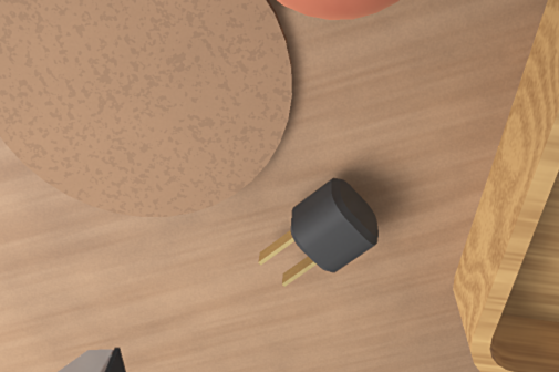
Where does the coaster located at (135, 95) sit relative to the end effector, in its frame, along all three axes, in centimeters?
left by 6.7, up by 0.4, forward by 11.6
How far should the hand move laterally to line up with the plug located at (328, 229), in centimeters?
left by 0.4
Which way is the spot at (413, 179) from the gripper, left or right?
right
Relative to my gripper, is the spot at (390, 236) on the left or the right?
right
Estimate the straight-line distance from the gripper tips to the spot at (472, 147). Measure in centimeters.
13.2
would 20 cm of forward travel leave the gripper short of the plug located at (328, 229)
no
